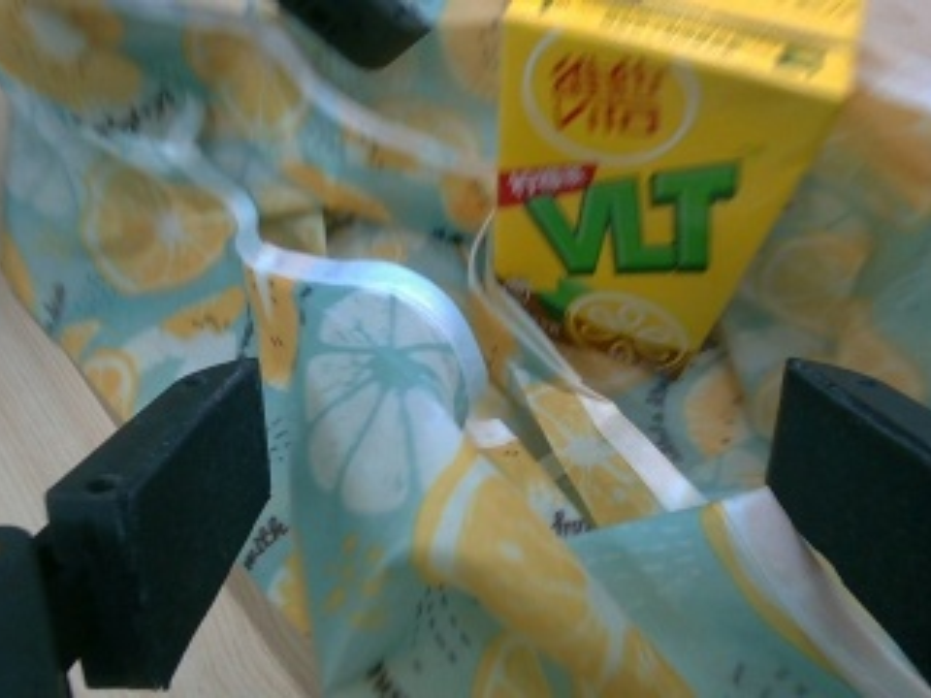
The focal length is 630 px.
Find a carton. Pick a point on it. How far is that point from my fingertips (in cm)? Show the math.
Where the fingertips would meet: pixel (514, 385), depth ≈ 11.2 cm
Carton: pixel (650, 161), depth ≈ 13.5 cm
Forward = object depth - fingertip depth = 13.5 - 11.2 = 2.3 cm
Right of the fingertips ≈ 3.1 cm
Down from the fingertips ≈ -4.7 cm
Straight-line distance = √(forward² + right² + down²) = √(2.3² + 3.1² + (-4.7)²) = 6.1 cm
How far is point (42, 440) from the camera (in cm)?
19.2
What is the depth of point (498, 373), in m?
0.189
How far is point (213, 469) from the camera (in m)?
0.081
